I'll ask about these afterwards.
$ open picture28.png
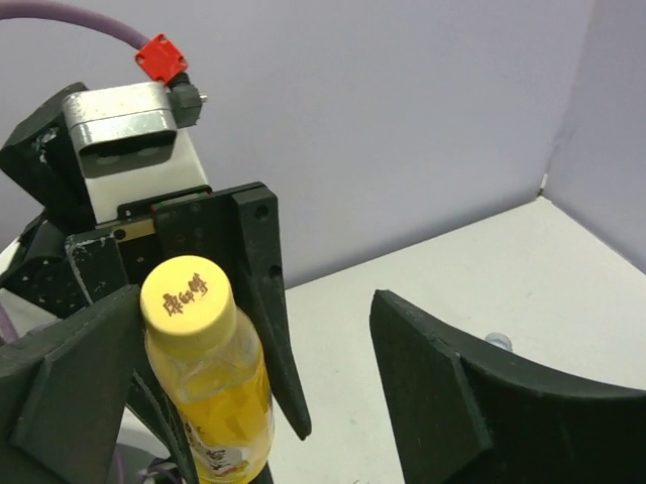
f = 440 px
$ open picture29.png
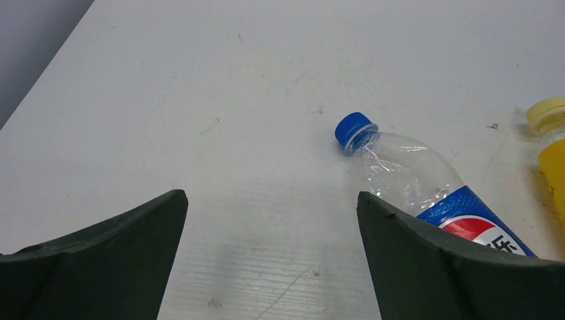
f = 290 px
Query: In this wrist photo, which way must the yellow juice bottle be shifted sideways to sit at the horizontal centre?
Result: Left
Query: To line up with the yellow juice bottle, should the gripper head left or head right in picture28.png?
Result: Left
